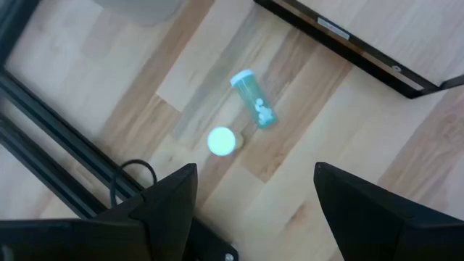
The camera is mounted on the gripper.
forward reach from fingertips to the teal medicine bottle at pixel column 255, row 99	6.2 inches
